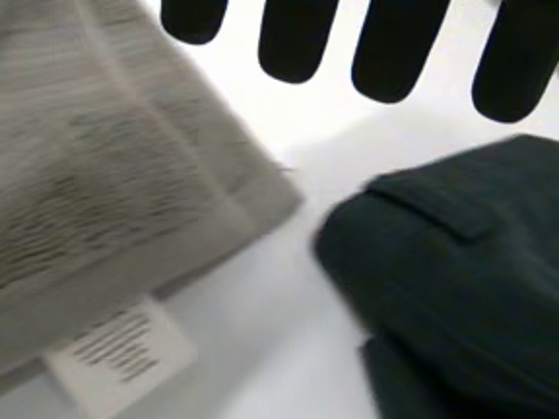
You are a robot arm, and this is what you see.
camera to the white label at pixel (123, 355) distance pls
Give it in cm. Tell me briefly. The white label at pixel (123, 355) lies at roughly 23.2 cm from the camera.
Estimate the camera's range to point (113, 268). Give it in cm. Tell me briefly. Point (113, 268) appears at a camera distance of 24.4 cm.
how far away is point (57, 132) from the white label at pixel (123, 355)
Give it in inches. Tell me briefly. Measured point to point, the white label at pixel (123, 355) and point (57, 132) are 3.2 in apart.
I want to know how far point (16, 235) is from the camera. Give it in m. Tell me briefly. The range from the camera to point (16, 235) is 0.222 m.
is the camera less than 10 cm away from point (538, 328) no
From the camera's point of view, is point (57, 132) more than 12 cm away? yes
